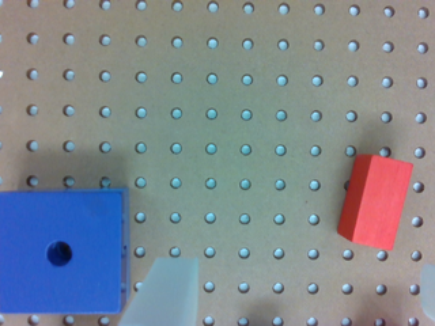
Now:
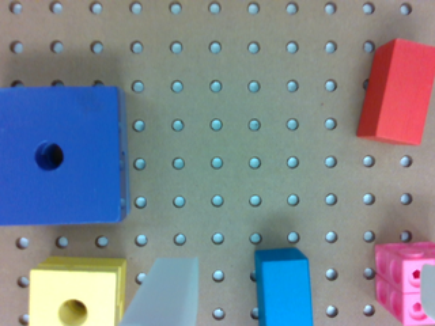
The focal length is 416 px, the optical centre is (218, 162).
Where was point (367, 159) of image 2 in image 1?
[347, 252]
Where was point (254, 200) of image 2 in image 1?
[243, 287]
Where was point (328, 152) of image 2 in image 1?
[311, 245]
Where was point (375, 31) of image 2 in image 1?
[357, 137]
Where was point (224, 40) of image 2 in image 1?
[220, 142]
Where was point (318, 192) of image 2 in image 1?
[301, 281]
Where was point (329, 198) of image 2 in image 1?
[311, 288]
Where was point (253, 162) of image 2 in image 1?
[243, 252]
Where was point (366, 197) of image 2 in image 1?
[345, 287]
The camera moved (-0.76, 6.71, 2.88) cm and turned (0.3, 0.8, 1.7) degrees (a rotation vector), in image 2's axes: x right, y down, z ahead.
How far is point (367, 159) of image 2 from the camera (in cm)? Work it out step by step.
In image 1: (347, 252)
Lens distortion: small
Without the rotation = (347, 252) rotated by (-0.3, -0.8, -1.7) degrees = (343, 250)
Shift in y = 250 - 159 = 91 px
Pixels from centre = 250 - 162 = 88 px
Depth = (focal length * move down - pixels from centre * move ahead) / shift = (416 * 6.71 - 88 * 2.88) / 91 = (2791.36 - 253.44) / 91 = 2537.92 / 91 = 27.9 cm
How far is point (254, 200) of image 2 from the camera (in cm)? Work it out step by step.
In image 1: (243, 287)
Lens distortion: small
Without the rotation = (243, 287) rotated by (-0.3, -0.8, -1.7) degrees = (241, 289)
Shift in y = 289 - 200 = 89 px
Pixels from centre = 289 - 162 = 127 px
Depth = (focal length * move down - pixels from centre * move ahead) / shift = (416 * 6.71 - 127 * 2.88) / 89 = (2791.36 - 365.76) / 89 = 2425.6 / 89 = 27.3 cm
